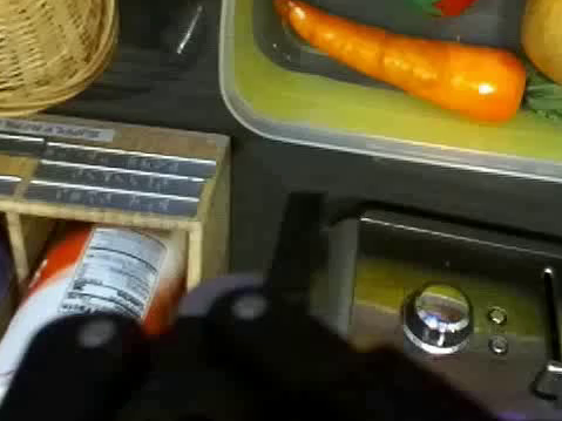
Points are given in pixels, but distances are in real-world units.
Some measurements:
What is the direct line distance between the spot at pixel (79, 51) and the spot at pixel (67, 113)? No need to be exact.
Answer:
4 inches
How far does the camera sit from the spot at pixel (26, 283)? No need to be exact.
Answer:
20 inches
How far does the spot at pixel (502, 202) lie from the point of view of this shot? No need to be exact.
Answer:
21 inches
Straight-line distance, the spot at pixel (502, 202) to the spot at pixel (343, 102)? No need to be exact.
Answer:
5 inches
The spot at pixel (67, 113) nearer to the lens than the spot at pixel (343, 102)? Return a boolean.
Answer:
False
